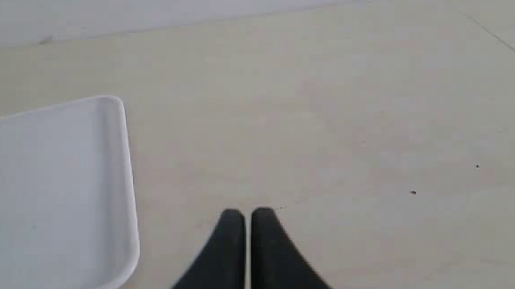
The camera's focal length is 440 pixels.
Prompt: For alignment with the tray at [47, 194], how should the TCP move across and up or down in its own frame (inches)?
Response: It's 6.7in left and 4.6in down.

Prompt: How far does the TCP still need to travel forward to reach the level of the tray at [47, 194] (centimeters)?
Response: 23.3cm from the fingertips.

